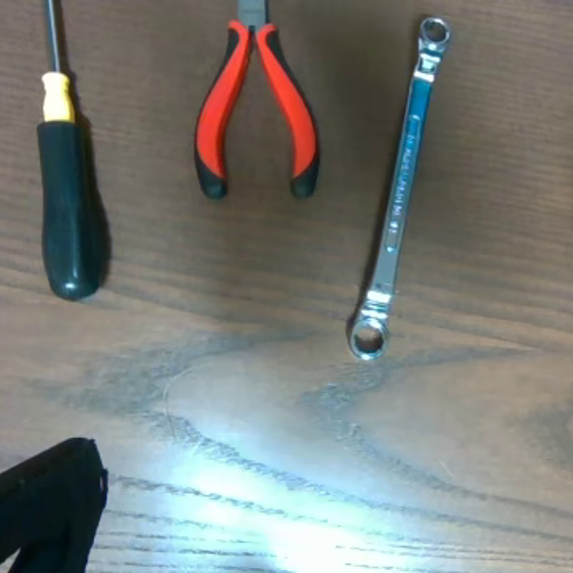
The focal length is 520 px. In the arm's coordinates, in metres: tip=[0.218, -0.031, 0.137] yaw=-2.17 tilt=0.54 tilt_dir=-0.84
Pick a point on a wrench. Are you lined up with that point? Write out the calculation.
Wrench: pixel (397, 183)
Spot straight below the gripper: (310, 381)
Offset right in the image ≈ 0.039 m
Offset up in the image ≈ 0.093 m
Image right, in the arm's axes = (cos(yaw), sin(yaw)) = (cos(-2.17), sin(-2.17)) = (-0.564, -0.826)
Image up, in the arm's axes = (-sin(yaw), cos(yaw)) = (0.826, -0.564)
Move = offset right · image right + offset up · image up = 0.039 · (-0.564, -0.826) + 0.093 · (0.826, -0.564) = (0.055, -0.085) m
Goal = tip + move = (0.218, -0.031) + (0.055, -0.085) = (0.273, -0.116) m
Distance to move = √(0.055² + (-0.085)²) = 0.101 m
Lined up (within 0.02 m)? 0.101 ≥ 0.02, so no
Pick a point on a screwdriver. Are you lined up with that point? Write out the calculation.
Screwdriver: pixel (61, 177)
Spot straight below the gripper: (310, 381)
Offset right in the image ≈ -0.107 m
Offset up in the image ≈ 0.088 m
Image right, in the arm's axes = (cos(yaw), sin(yaw)) = (cos(-2.17), sin(-2.17)) = (-0.564, -0.826)
Image up, in the arm's axes = (-sin(yaw), cos(yaw)) = (0.826, -0.564)
Move = offset right · image right + offset up · image up = -0.107 · (-0.564, -0.826) + 0.088 · (0.826, -0.564) = (0.133, 0.039) m
Goal = tip + move = (0.218, -0.031) + (0.133, 0.039) = (0.351, 0.008) m
Distance to move = √(0.133² + 0.039²) = 0.139 m
Lined up (within 0.02 m)? 0.139 ≥ 0.02, so no
